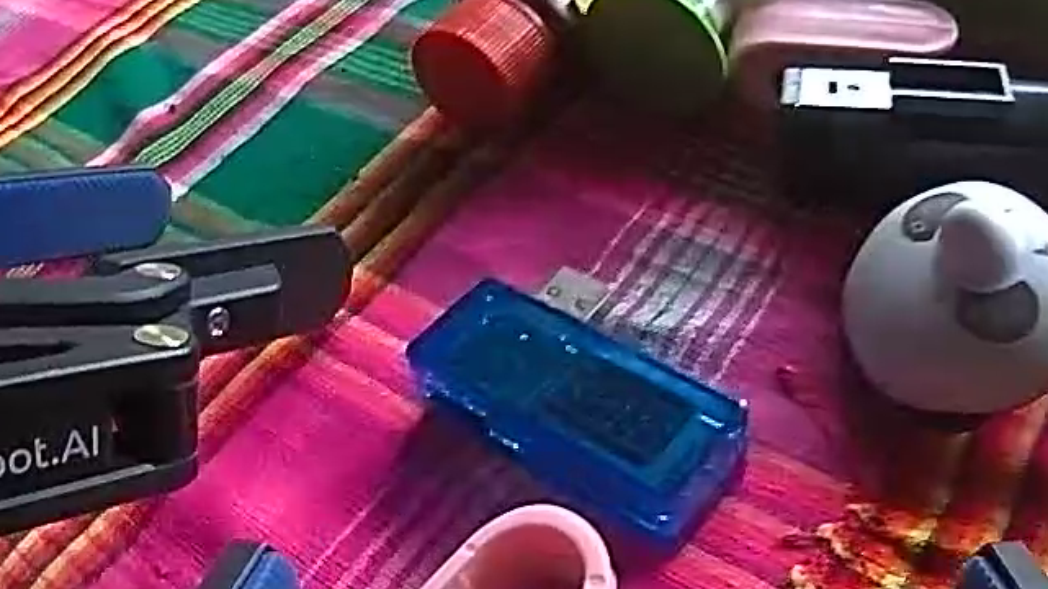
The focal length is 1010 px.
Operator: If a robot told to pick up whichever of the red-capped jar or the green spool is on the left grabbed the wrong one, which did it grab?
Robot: The green spool
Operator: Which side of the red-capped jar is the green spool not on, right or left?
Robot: Left
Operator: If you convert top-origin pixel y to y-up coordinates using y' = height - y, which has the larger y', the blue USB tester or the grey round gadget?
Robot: The grey round gadget
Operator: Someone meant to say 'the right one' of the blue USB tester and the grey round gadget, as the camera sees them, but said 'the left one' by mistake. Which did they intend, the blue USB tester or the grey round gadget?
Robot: The grey round gadget
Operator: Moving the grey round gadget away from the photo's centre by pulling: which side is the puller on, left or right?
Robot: Right
